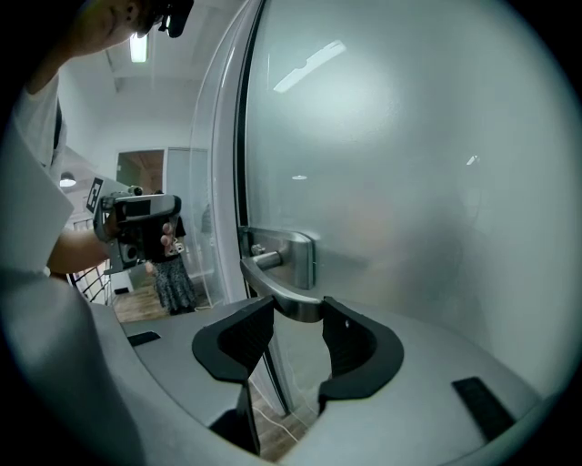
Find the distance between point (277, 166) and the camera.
19.7 centimeters

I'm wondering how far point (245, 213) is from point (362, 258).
22.3 centimeters

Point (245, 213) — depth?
26.4 centimeters

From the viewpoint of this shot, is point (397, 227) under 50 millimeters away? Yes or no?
no

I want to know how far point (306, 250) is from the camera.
15.1 centimeters

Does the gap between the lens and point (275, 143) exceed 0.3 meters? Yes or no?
no

